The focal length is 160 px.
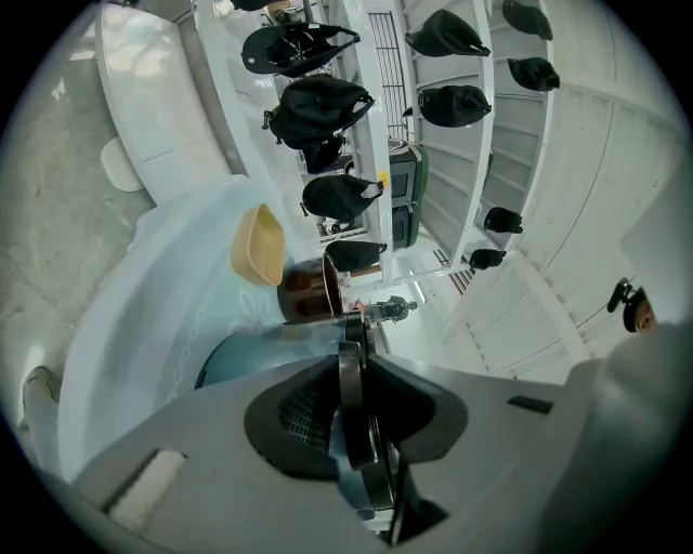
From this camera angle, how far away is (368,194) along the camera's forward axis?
51.2 cm

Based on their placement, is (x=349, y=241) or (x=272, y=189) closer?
(x=272, y=189)

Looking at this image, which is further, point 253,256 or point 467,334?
point 467,334

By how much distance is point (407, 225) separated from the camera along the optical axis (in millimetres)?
872

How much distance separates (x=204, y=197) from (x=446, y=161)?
3.330 feet

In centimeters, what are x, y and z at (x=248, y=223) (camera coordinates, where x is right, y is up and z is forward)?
(-18.1, 9.2, 26.0)

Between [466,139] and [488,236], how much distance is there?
0.765 metres

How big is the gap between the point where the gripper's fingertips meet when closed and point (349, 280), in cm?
134.0

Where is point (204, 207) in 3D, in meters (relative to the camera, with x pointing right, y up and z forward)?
(-0.221, 0.103, 0.190)

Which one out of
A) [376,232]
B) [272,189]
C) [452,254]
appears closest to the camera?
[272,189]

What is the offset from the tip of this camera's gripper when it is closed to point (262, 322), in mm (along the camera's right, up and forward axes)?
(-181, -43, 186)

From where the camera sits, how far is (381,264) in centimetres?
81.8

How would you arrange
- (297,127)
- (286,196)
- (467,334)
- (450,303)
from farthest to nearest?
(450,303) → (467,334) → (286,196) → (297,127)

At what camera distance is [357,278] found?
460.5 cm

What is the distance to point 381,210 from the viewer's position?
585 mm

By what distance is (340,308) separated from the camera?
531 millimetres

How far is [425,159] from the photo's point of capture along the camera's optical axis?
0.590 meters

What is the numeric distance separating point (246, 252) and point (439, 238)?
112.0 centimetres

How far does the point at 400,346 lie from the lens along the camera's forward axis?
4.141 metres

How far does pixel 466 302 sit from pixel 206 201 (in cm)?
344.3

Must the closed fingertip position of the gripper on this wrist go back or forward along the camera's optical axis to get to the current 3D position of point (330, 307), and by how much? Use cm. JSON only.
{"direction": "forward", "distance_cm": 25.5}

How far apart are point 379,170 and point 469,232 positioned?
0.567 meters

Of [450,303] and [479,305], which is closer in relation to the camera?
[479,305]

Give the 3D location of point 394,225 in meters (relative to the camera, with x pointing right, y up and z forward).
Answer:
(0.248, 0.270, 0.864)

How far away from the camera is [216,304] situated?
0.627 feet

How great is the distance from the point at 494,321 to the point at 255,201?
11.054ft

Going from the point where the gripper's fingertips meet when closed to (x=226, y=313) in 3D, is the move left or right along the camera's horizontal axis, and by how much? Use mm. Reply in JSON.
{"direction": "left", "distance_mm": 192}
